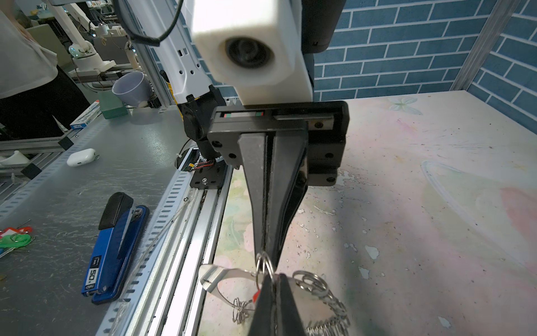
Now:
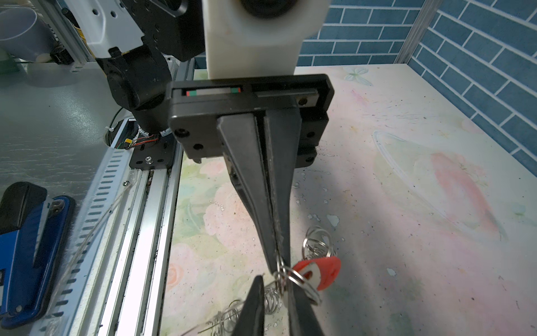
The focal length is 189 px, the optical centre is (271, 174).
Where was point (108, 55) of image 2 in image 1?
[185, 101]
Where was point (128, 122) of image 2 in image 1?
[193, 150]
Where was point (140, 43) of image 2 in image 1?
[208, 90]
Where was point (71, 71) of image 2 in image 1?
[159, 112]
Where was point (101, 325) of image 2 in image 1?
[154, 316]
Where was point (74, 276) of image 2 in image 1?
[141, 271]
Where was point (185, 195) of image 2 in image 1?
[229, 213]
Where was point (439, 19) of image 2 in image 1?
[504, 42]
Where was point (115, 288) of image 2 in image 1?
[168, 286]
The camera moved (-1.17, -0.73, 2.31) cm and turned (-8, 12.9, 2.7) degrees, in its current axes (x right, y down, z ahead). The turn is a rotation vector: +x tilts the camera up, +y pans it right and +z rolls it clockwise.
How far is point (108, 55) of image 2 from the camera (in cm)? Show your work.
In image 1: (185, 101)
Lens distortion: small, but non-square pixels can throw off triangulation
Depth ≈ 25.3 cm
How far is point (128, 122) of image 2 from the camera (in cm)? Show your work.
In image 1: (193, 150)
Lens distortion: small
Without the rotation = (193, 150) rotated by (8, -12.9, -2.7) degrees = (132, 123)
Parallax in x = 132 − 128 = 4 px, too small to triangulate
Depth ≈ 40.2 cm
